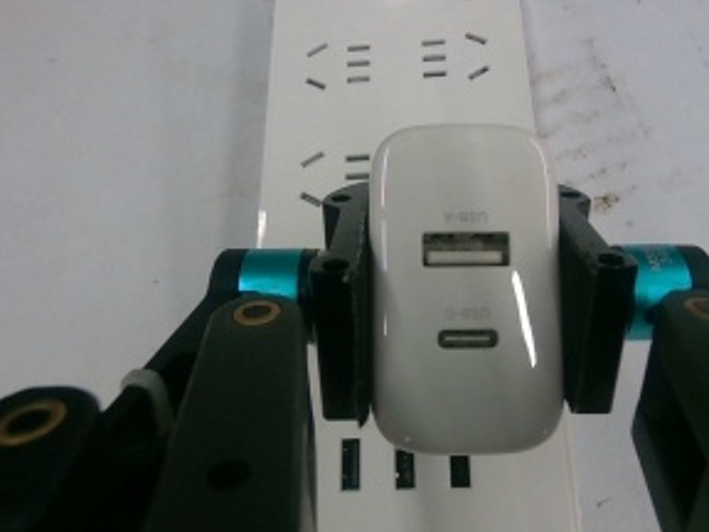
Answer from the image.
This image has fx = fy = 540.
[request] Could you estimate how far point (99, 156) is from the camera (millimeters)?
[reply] 220 millimeters
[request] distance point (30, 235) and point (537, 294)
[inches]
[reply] 7.7 inches
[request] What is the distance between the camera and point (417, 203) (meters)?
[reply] 0.100 meters
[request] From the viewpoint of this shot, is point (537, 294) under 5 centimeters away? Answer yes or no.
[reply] No
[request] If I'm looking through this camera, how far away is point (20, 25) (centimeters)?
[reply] 24.8 centimeters
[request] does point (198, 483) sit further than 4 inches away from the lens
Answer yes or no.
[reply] No
